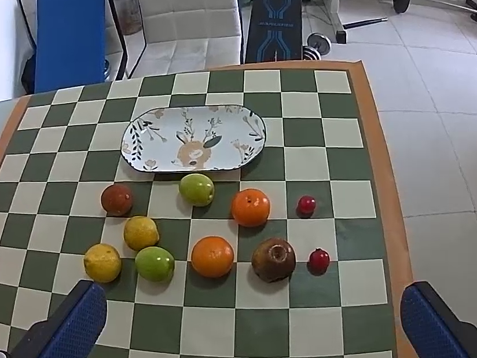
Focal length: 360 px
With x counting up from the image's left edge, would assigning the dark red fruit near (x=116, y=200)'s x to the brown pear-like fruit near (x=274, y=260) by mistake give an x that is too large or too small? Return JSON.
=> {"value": "too small"}
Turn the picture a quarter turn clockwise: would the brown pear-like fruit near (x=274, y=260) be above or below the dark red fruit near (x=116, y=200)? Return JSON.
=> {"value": "below"}
